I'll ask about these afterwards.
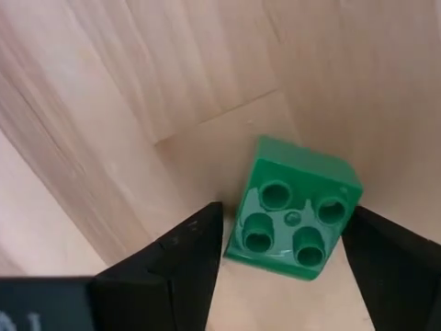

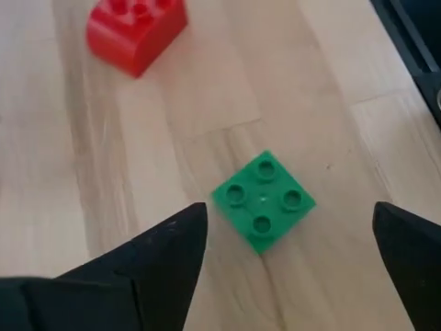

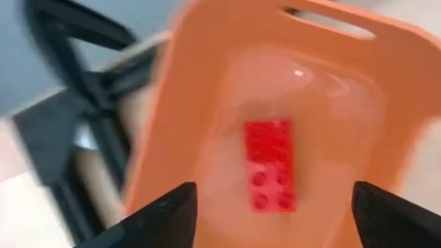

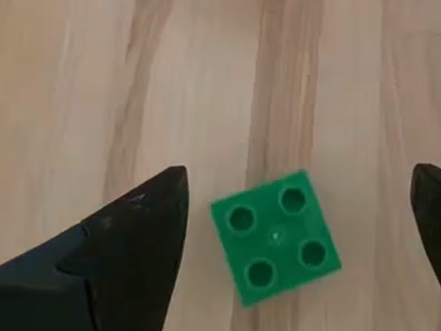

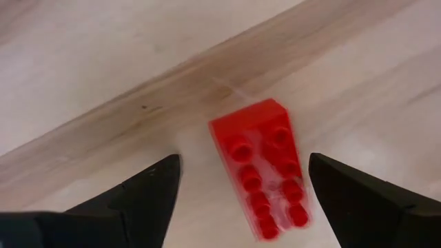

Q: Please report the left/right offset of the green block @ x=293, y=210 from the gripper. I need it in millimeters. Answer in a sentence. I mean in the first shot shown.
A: The TCP must translate sideways to align with the green block @ x=293, y=210, by 2 millimeters to the right.
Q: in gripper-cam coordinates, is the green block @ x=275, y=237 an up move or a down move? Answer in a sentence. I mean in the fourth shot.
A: Going by the hand-eye camera, the hand must shift toward the green block @ x=275, y=237 down.
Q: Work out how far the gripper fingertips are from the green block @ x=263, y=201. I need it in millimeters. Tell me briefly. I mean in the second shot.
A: Distance from the fingertips to the green block @ x=263, y=201: 18 millimeters.
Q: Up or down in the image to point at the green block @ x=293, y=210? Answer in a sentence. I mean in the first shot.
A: As shown by the wrist cam, the gripper reaches the green block @ x=293, y=210 in aim by moving up.
